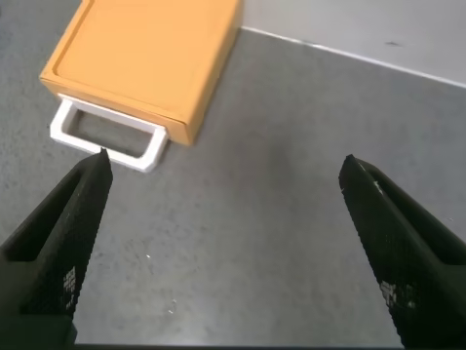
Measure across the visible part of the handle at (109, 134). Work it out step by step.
Actual size ≈ 15.0 cm
Opposite edges: (54, 116), (161, 152)
Size in pixels = √((161 - 54)² + (152 - 116)²) = 113 px
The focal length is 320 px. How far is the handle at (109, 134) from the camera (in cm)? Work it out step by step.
Distance from the camera = focal length · actual size / size in pixels = 320 · 15.0 / 113 = 42.5 cm
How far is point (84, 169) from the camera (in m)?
0.106
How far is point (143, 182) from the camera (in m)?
0.422
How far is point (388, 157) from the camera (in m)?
0.415
